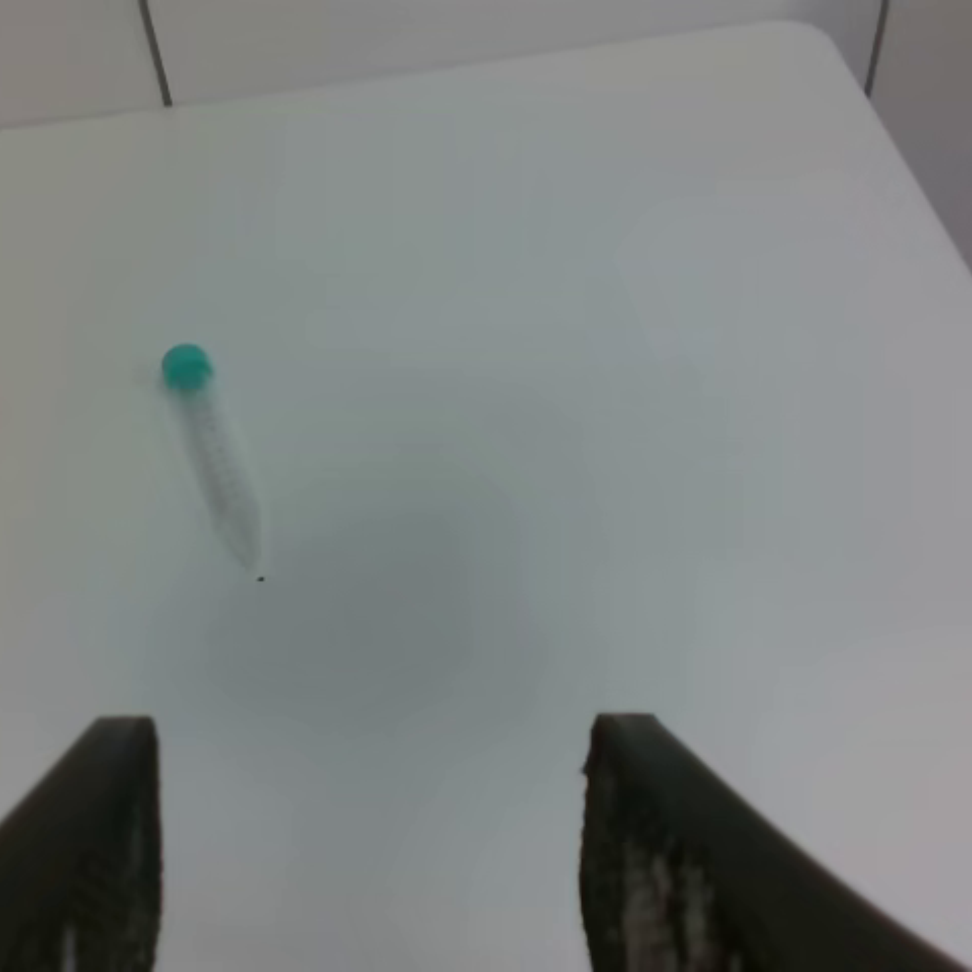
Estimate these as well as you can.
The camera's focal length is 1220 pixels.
What is the fingertip distance to the test tube seen at (211, 450) in inches? Return JSON.
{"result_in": 15.5}
